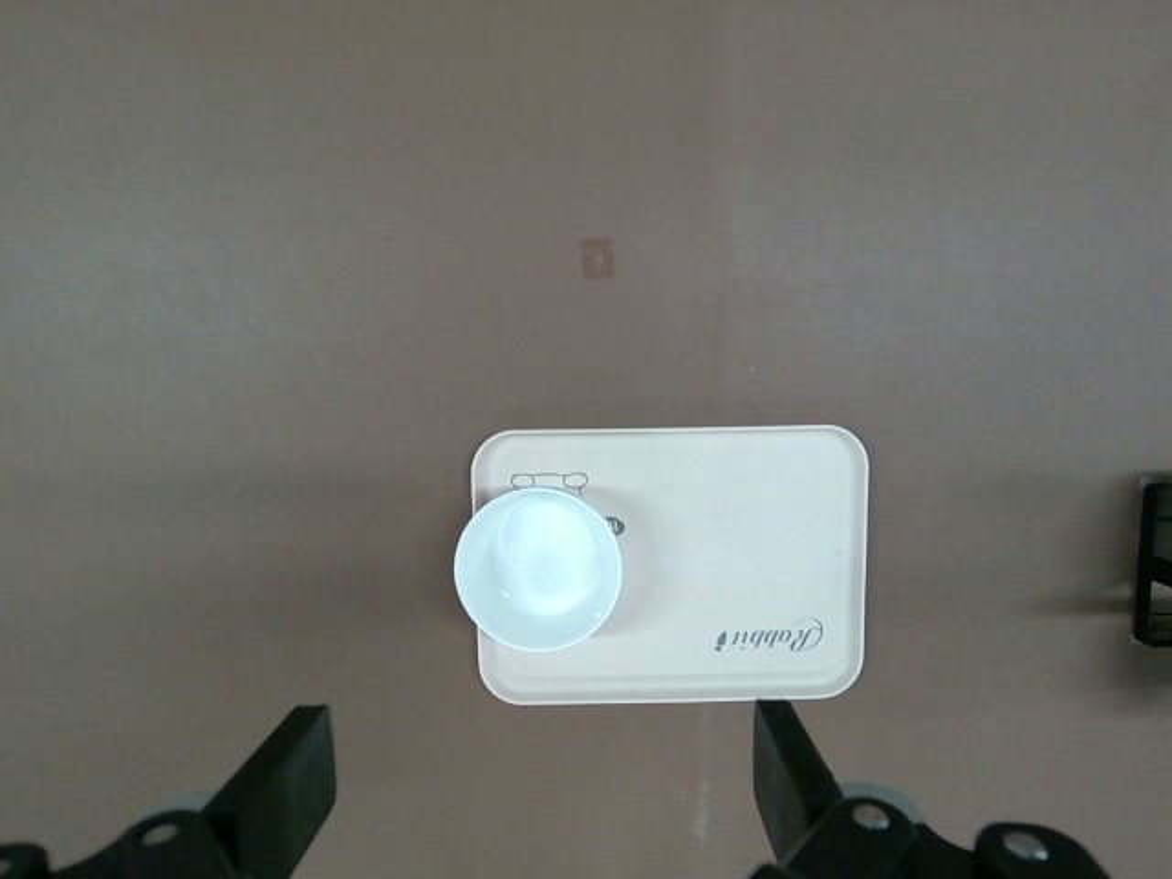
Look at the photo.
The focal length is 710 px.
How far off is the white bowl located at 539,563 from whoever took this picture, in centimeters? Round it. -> 54
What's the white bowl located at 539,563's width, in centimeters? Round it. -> 12
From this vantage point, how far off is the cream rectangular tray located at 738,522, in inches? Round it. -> 22
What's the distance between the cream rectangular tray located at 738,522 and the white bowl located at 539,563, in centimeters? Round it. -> 16
